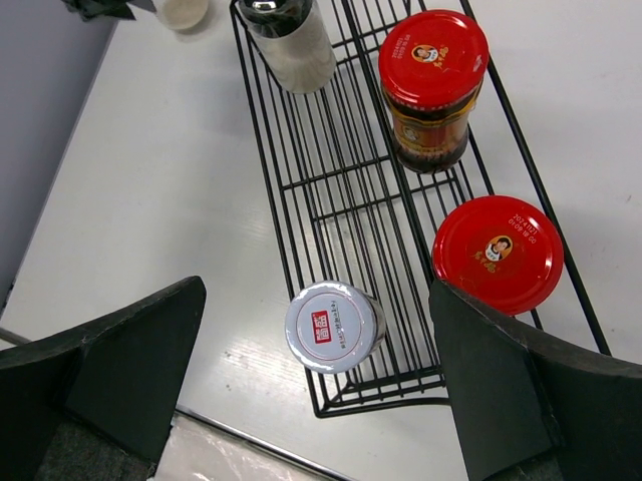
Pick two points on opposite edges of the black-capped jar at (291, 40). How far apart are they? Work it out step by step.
Actual size ≈ 6.1 cm
Endpoints: (259, 51), (325, 30)
Size in the image = sqrt((325 - 259)^2 + (51 - 30)^2) = 69 px
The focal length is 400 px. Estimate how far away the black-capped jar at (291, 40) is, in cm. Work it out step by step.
Depth = focal length * actual size / size in the image = 400 * 6.1 / 69 = 35.4 cm
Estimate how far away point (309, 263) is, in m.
0.516
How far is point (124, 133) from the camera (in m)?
0.628
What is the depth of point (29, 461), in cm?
6.9
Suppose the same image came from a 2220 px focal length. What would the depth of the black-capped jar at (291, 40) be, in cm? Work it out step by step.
Depth = focal length * actual size / size in the image = 2220 * 6.1 / 69 = 196.3 cm
